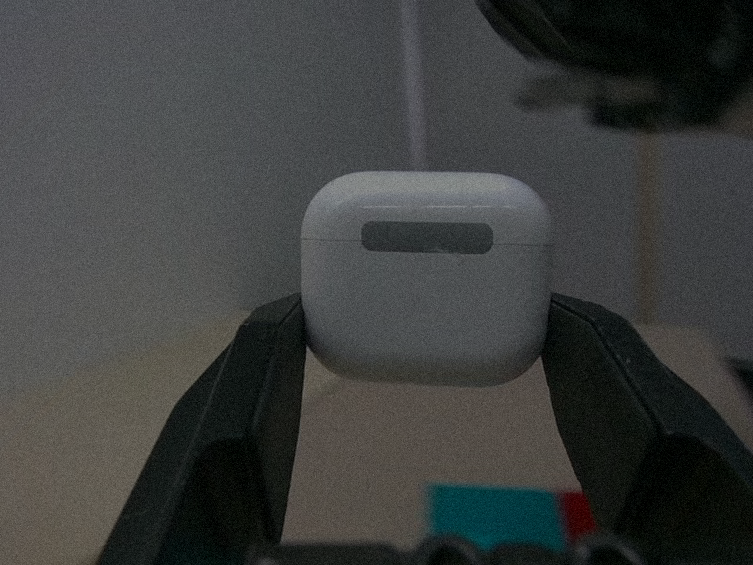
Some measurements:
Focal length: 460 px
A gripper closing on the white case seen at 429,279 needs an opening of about 4.8 centimetres.
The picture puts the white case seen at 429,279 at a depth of 8.7 centimetres.
